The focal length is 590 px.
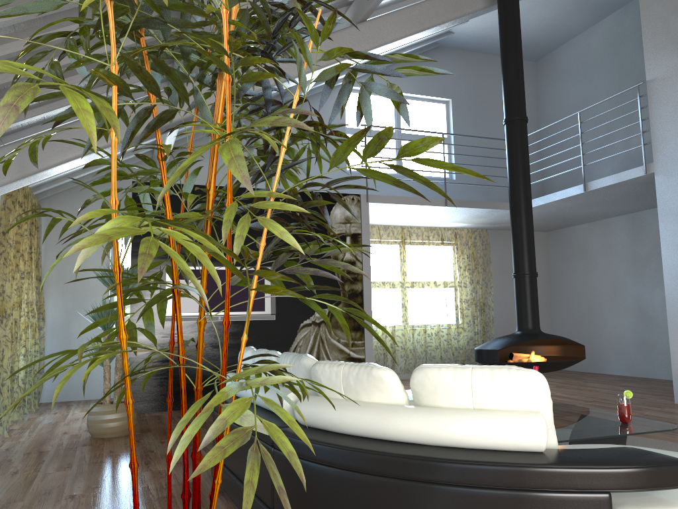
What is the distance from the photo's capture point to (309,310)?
7.30 meters

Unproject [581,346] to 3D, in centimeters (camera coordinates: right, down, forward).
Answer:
(248, 94, 601)

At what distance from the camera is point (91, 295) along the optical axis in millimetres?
7968

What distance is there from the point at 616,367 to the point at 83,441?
788 centimetres

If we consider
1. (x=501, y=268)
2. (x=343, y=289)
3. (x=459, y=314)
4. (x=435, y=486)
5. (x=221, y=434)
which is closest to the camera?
(x=221, y=434)

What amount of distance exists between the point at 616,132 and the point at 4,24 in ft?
28.6

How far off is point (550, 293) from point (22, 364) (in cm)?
1436

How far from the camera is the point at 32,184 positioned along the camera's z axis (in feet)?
23.0

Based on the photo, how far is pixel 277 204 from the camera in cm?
119

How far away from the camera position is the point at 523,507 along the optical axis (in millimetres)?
1749

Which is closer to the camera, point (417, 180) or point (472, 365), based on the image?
point (417, 180)

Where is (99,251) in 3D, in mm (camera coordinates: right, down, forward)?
(-3291, -41, 8074)

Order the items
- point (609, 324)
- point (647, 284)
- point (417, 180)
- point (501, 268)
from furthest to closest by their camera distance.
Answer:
point (501, 268) → point (609, 324) → point (647, 284) → point (417, 180)

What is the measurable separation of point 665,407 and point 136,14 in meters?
6.35

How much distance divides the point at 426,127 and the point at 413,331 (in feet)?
18.6

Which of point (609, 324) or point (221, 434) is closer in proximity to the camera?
point (221, 434)

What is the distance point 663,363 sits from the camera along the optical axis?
8.51 m

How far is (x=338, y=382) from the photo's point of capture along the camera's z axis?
2305mm

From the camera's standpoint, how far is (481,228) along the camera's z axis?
402 inches

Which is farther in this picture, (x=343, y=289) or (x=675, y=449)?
(x=343, y=289)

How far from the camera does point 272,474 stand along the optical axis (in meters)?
0.92

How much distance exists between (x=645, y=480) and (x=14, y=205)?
646 inches

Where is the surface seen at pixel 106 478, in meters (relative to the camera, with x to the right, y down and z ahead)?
(-1.47, 1.41, 3.71)
